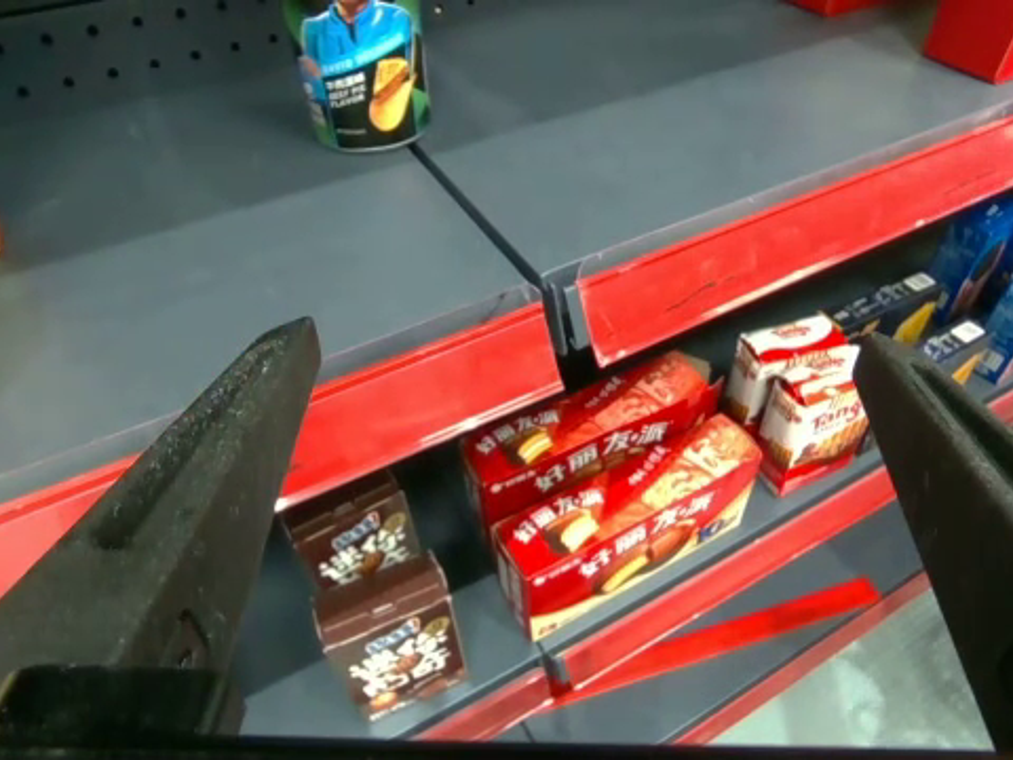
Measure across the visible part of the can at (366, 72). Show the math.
Physical size ~ 6.1 cm
Edge pixels: (303, 78), (423, 67)
Size in the image = sqrt((423 - 303)**2 + (78 - 67)**2) = 121 px
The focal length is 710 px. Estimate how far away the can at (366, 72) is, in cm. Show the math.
Depth = focal length * physical size / size in the image = 710 * 6.1 / 121 = 35.8 cm
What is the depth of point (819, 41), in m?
0.461
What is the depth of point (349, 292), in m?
0.301
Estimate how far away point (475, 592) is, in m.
0.641
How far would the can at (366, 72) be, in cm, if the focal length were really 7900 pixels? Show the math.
Depth = focal length * physical size / size in the image = 7900 * 6.1 / 121 = 398.3 cm
